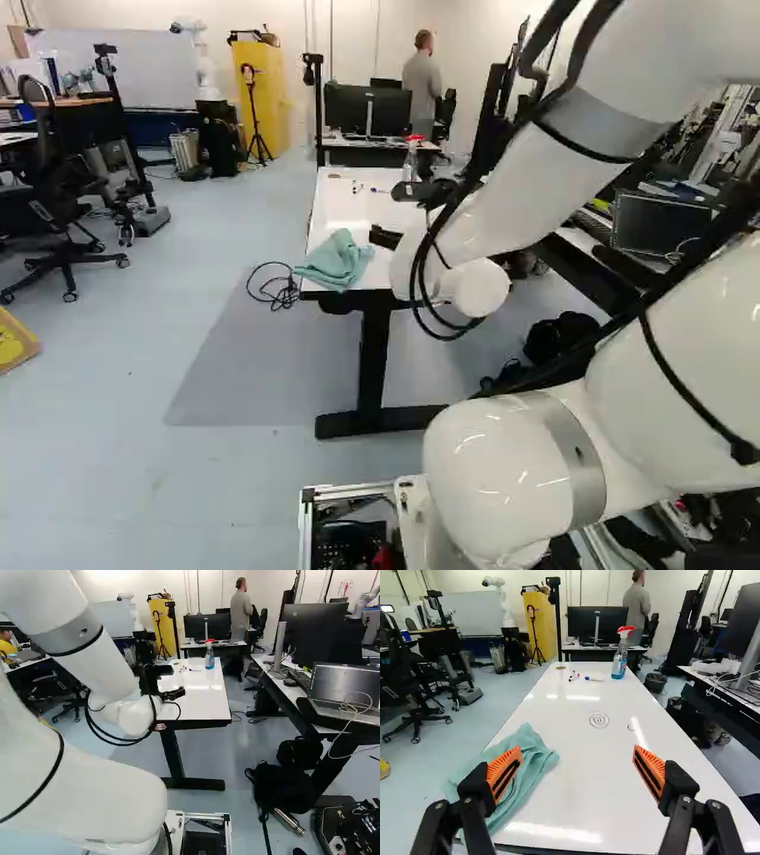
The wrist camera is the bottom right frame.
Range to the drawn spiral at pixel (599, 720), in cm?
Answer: Close to 50.2 centimetres.
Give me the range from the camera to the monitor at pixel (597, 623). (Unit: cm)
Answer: Around 177.9 centimetres.
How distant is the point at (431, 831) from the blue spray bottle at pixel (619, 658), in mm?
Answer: Roughly 882 millimetres in a straight line.
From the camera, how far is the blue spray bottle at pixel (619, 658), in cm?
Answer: Estimated at 79.2 centimetres.
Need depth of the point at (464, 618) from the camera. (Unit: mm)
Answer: The camera is 3823 millimetres from the point at (464, 618).
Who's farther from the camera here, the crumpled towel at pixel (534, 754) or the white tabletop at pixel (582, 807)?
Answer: That's the crumpled towel.
